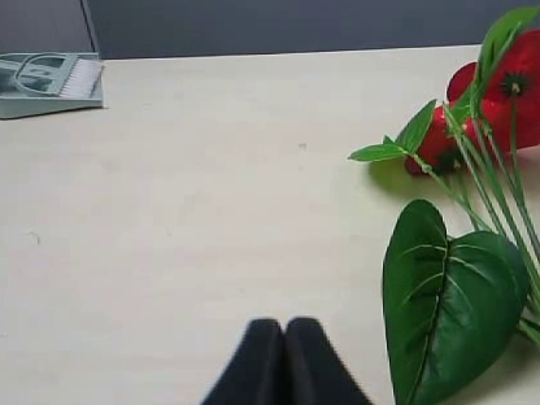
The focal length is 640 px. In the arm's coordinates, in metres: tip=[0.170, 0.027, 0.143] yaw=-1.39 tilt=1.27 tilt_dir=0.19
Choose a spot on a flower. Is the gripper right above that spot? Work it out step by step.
Flower: at (519, 82)
Going straight down, the gripper lands: below the image
Error right in the image ≈ 0.163 m
Error up in the image ≈ 0.322 m
Image right, in the arm's axes = (cos(yaw), sin(yaw)) = (cos(-1.39), sin(-1.39)) = (0.180, -0.984)
Image up, in the arm's axes = (-sin(yaw), cos(yaw)) = (0.984, 0.180)
Move = error right × image right + error up × image up = 0.163 × (0.180, -0.984) + 0.322 × (0.984, 0.180) = (0.346, -0.102) m
Target = tip + move = (0.170, 0.027) + (0.346, -0.102) = (0.516, -0.075) m
Length of the move = √(0.346² + (-0.102)²) = 0.361 m
Lined up (within 0.02 m)? 0.361 ≥ 0.02, so no
